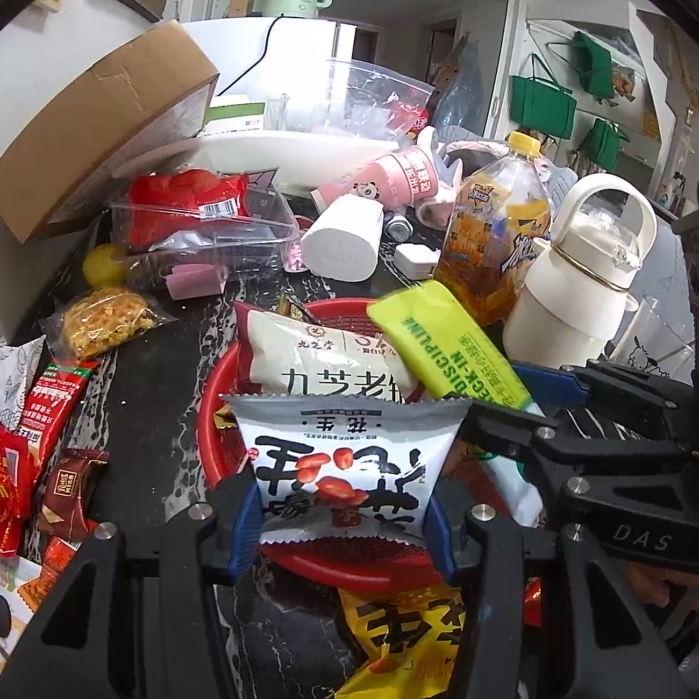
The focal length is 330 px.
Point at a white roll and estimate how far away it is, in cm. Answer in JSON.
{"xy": [340, 242], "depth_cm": 32.0}
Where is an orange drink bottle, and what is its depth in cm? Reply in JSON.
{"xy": [495, 226], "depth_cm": 23.5}
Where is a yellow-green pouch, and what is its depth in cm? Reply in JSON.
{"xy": [441, 344], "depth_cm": 14.5}
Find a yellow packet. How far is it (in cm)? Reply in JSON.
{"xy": [405, 634], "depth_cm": 9.9}
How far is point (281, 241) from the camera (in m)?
0.315
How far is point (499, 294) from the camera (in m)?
0.277
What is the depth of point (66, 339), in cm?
21.6
